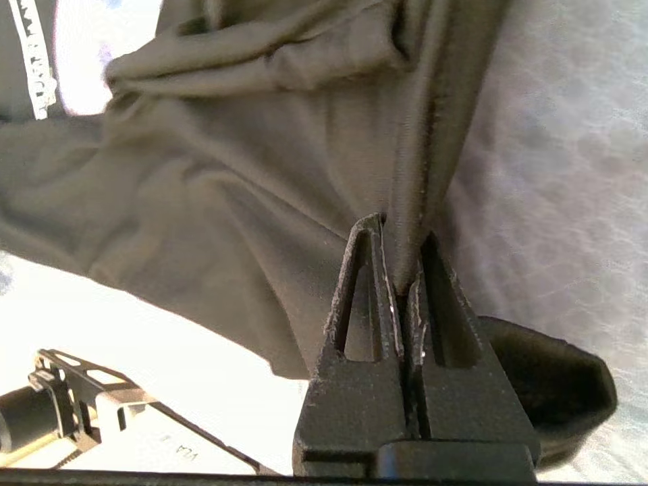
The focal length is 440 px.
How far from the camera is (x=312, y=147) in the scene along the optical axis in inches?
6.95

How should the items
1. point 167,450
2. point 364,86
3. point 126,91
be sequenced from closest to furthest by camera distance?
1. point 364,86
2. point 126,91
3. point 167,450

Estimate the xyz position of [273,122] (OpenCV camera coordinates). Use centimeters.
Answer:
(-2.1, -5.1, 18.7)

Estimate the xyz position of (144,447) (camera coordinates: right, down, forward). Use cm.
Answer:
(-19.3, 22.0, 48.1)

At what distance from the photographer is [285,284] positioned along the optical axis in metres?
0.188

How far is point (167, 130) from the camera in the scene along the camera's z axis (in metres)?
0.220

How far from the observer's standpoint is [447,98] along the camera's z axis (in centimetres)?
14.1

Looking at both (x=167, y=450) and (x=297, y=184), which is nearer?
(x=297, y=184)

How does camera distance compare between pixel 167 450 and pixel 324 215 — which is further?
pixel 167 450

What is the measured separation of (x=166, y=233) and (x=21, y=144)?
154 mm

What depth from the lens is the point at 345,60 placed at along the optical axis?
0.500 ft

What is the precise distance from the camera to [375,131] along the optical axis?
16.1 centimetres

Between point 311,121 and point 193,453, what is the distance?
1.381ft

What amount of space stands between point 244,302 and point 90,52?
0.562 feet

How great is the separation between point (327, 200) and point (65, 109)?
0.658 feet

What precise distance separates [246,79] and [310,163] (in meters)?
0.045

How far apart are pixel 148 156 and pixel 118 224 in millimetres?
51

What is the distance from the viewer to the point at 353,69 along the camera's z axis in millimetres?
153

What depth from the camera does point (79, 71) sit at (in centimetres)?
26.4

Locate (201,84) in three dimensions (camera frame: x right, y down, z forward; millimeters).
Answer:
(-54, -71, 197)

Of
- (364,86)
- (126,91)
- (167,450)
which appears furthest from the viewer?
(167,450)

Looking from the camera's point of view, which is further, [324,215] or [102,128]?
[102,128]

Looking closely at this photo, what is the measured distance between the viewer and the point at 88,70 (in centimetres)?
26.0
